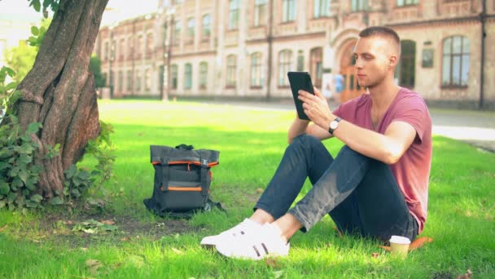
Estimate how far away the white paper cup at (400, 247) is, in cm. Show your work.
Endpoints: (401, 236), (401, 257)
Physical size ~ 12.1 cm
Size in pixels = 257 - 236 = 21 px
Focal length ~ 610 px
Distance from the camera = focal length * physical size / size in pixels = 610 * 12.1 / 21 = 351.5 cm
